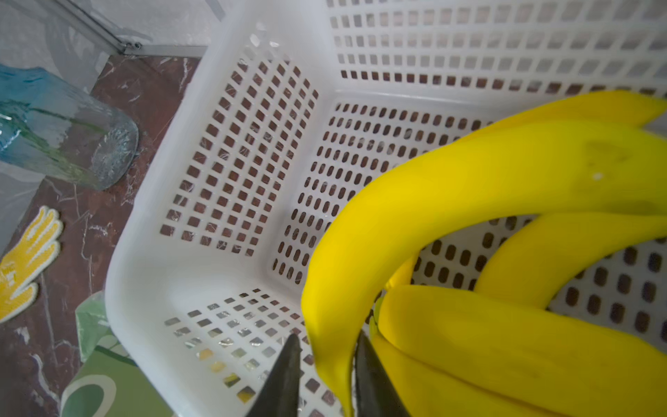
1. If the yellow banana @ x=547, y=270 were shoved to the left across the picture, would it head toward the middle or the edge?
the middle
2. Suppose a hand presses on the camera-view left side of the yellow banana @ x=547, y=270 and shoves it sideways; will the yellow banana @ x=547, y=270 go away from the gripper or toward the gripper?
away from the gripper
